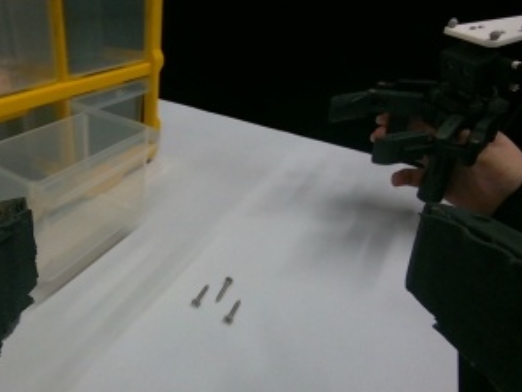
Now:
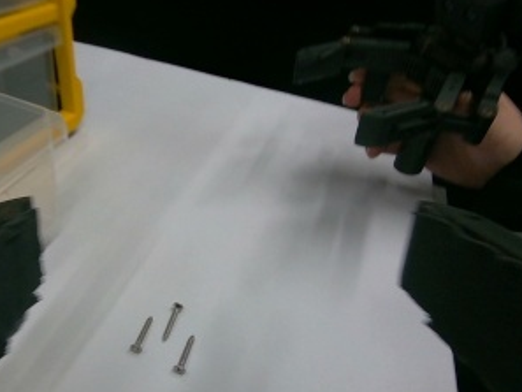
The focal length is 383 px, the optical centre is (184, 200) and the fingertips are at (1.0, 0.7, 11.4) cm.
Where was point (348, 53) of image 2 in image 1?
[374, 101]
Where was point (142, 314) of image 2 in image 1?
[201, 282]
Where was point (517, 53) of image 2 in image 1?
[510, 103]
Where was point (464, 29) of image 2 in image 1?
[462, 82]
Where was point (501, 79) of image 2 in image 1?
[490, 119]
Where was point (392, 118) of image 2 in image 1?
[400, 142]
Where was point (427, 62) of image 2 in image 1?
[436, 107]
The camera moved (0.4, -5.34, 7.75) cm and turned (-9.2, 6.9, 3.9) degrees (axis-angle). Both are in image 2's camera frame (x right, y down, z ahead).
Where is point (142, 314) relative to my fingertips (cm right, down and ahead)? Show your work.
In image 1: (201, 282)
Lens distortion: small
With the camera's turn undone = (201, 282) rotated by (9.2, -6.9, -3.9) degrees = (158, 220)
Disparity in y = 220 − 314 = -94 px
Pixels from centre = 220 − 200 = 20 px
Depth = (focal length × move down − pixels from centre × move ahead) / disparity = (383 × (-5.34) − 20 × 7.75) / (-94) = (-2045.22 − 155) / (-94) = -2200.22 / (-94) = 23.4 cm
Right of the camera = (x − centre x) × depth / focal length = (142 − 184) × 23.4 / 383 = -2.6 cm
Down from the camera = (y − centre y) × depth / focal length = (314 − 200) × 23.4 / 383 = 7.0 cm
From the fingertips = (right, down, depth) − fingertips = (-2.6, 7.0, 23.4) − (1.0, 0.7, 11.4) = (-3.6, 6.3, 12.0) cm
Between the fingers? no
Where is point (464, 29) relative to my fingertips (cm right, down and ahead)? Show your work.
In image 1: (462, 82)
Lens distortion: small
With the camera's turn undone = (462, 82) rotated by (9.2, -6.9, -3.9) degrees = (402, 5)
Disparity in x = 402 − 464 = -62 px
Pixels from centre = 402 − 184 = 218 px
Depth = (focal length × move right − pixels from centre × move ahead) / disparity = (383 × 0.4 − 218 × 7.75) / (-62) = (153.2 − 1689.5) / (-62) = -1536.3 / (-62) = 24.8 cm
Right of the camera ≈ 18.4 cm
Down from the camera ≈ -11.3 cm
From the fingertips = (right, down, depth) − fingertips = (18.4, -11.3, 24.8) − (1.0, 0.7, 11.4) = (17.4, -12.0, 13.4) cm
Between the fingers? no
